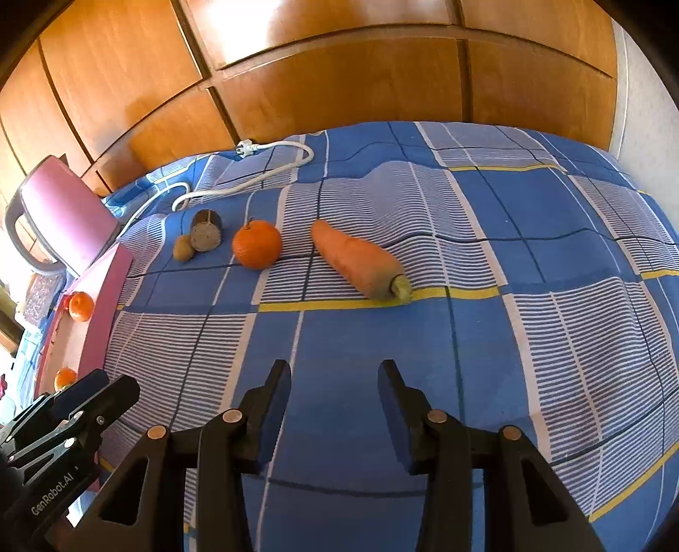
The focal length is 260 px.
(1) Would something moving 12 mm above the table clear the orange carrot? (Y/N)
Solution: N.
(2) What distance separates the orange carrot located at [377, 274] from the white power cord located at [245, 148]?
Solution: The direct distance between the orange carrot located at [377, 274] and the white power cord located at [245, 148] works out to 362 mm.
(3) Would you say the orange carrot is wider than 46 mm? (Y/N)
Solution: N.
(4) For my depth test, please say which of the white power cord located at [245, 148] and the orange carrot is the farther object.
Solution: Comparing how far the white power cord located at [245, 148] and the orange carrot are from the camera, the farther is the white power cord.
